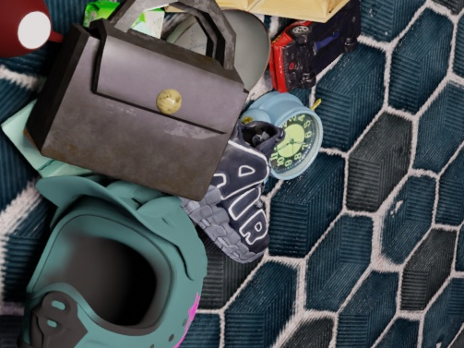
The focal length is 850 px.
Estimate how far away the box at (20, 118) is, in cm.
91.0
